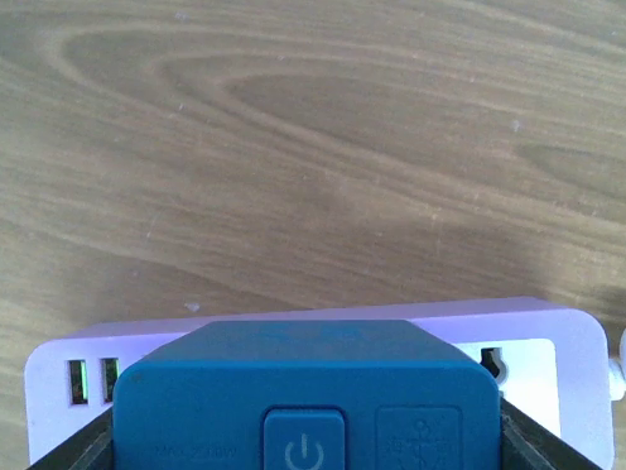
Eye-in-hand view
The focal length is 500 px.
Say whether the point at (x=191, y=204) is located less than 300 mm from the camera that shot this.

Yep.

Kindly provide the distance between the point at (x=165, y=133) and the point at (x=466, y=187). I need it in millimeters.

101

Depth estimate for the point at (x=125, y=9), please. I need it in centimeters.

16.8

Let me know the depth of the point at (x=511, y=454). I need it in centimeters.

6.9

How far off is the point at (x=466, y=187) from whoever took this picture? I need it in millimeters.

163

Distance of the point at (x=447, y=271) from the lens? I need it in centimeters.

16.2

